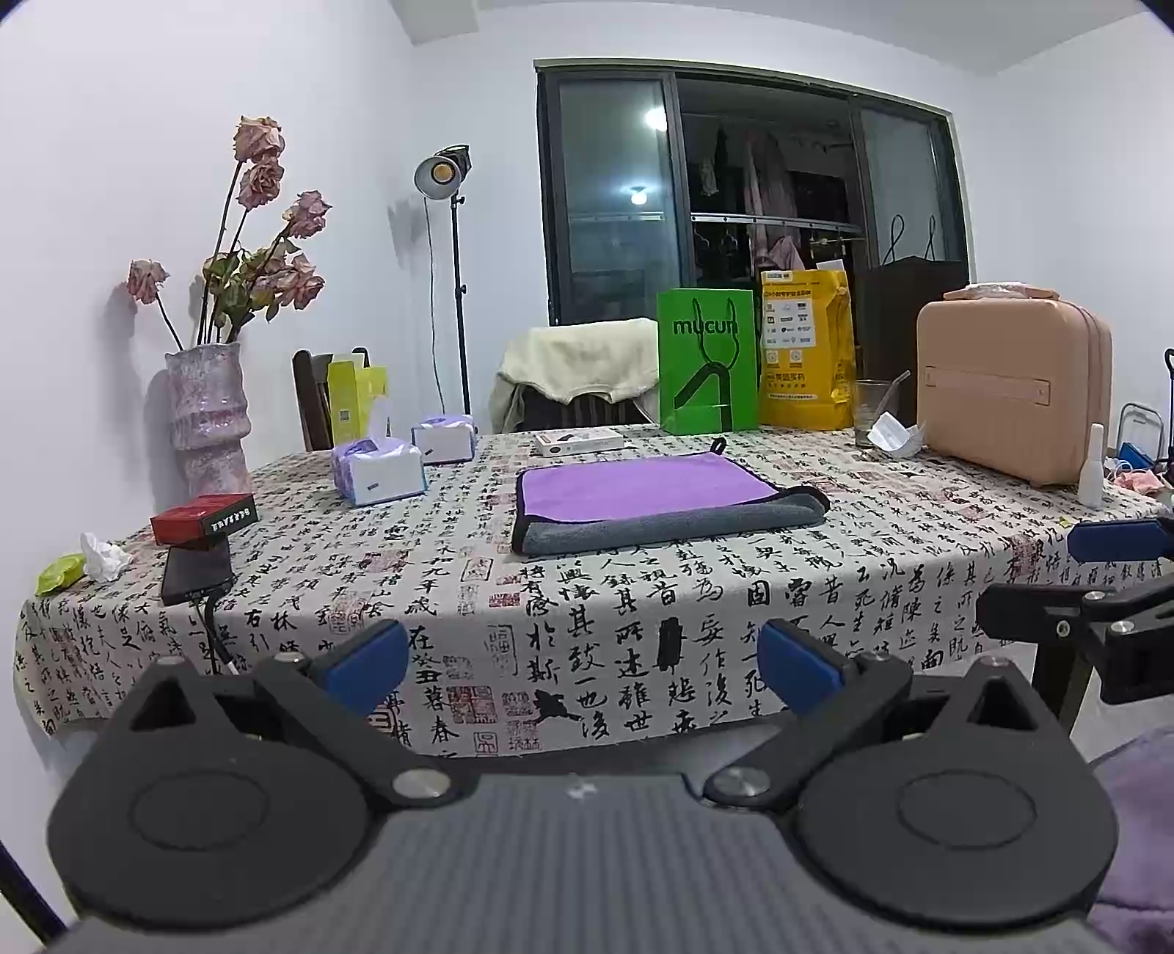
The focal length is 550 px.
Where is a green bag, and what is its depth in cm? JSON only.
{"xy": [709, 359], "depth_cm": 96.4}
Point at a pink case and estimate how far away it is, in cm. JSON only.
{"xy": [1017, 384], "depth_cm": 51.5}
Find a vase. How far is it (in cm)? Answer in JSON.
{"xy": [210, 417], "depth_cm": 64.9}
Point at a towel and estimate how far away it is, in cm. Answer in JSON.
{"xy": [646, 494], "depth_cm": 60.1}
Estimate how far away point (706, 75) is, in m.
2.094
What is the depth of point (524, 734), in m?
0.384
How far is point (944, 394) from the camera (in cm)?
66.7
